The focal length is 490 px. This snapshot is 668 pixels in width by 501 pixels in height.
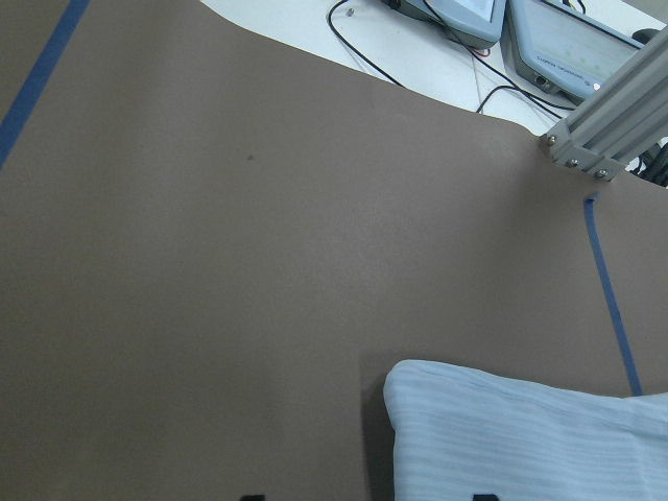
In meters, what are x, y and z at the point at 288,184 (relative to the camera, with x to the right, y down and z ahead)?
(-0.028, -0.042, 0.295)

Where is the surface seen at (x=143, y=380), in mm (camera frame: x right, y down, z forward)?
(-83, 55, 210)

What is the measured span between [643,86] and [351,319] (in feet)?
0.90

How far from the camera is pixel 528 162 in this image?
0.40 meters

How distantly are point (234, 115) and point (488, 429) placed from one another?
9.34 inches

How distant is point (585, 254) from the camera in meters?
0.37

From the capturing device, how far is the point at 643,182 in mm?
464

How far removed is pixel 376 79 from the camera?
0.38 meters

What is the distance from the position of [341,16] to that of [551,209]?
37.0cm

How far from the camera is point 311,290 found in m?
0.27

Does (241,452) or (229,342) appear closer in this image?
(241,452)

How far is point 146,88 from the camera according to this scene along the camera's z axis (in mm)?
288

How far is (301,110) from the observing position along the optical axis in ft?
1.08

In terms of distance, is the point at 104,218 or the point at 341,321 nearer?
the point at 104,218

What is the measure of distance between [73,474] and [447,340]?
19.6 centimetres

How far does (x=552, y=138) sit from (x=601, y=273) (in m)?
0.12

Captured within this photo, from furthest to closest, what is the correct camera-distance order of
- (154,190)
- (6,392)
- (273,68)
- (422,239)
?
(273,68) > (422,239) > (154,190) > (6,392)

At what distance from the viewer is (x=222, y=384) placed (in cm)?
22.2

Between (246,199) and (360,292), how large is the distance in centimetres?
8.4

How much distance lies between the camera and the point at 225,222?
0.868 ft

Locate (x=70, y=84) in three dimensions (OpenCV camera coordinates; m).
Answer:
(-0.147, -0.094, 0.269)

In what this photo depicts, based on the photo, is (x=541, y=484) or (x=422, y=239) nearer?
(x=541, y=484)

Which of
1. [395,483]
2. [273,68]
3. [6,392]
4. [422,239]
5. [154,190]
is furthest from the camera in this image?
[273,68]
